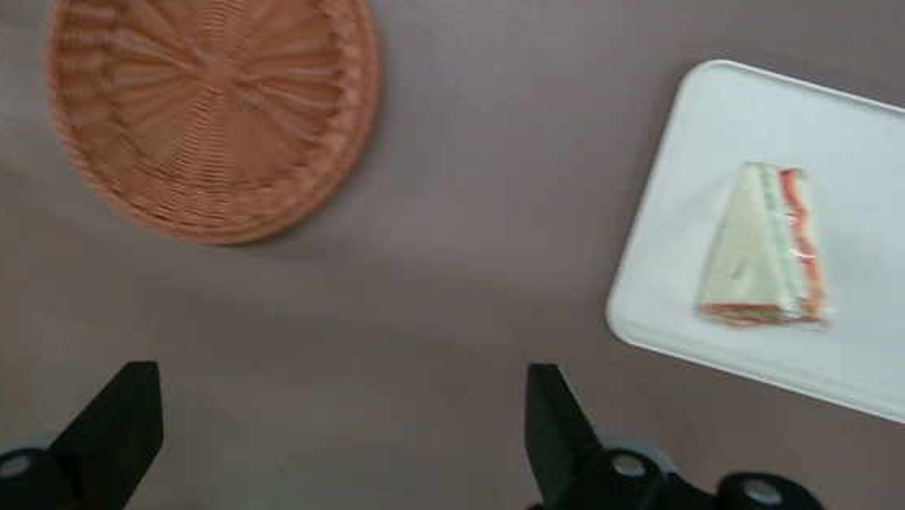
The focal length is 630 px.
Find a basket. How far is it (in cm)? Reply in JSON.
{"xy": [211, 65], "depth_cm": 56.7}
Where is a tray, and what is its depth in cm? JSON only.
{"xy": [859, 375], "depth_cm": 55.7}
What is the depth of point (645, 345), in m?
0.566
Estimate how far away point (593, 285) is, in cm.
57.0
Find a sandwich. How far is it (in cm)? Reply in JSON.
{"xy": [764, 248], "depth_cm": 48.8}
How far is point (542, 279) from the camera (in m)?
0.574
